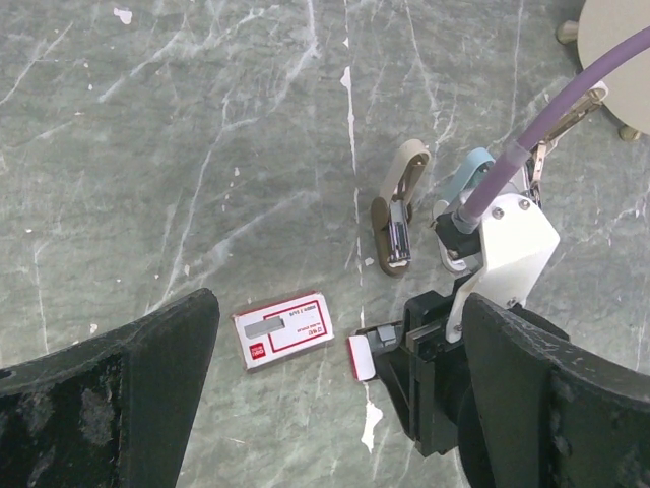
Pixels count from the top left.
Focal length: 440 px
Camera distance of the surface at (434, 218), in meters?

0.403 m

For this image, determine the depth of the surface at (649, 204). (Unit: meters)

0.542 m

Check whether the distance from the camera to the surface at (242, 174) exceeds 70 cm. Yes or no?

no

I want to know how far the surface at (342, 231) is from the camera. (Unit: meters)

0.366 m

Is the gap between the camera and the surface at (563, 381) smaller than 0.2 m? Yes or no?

yes

